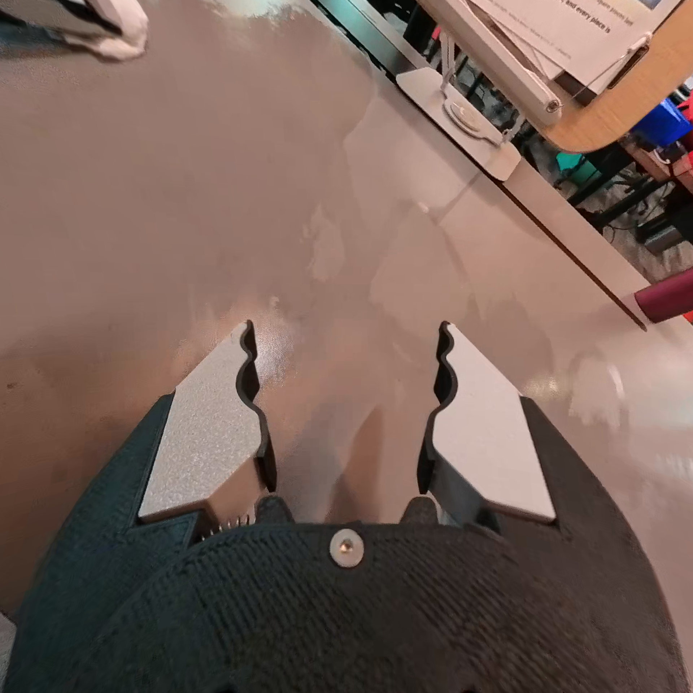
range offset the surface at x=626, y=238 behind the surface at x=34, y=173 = 2853 mm.
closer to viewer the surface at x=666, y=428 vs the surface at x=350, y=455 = The surface at x=350, y=455.
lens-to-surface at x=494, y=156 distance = 466 mm.
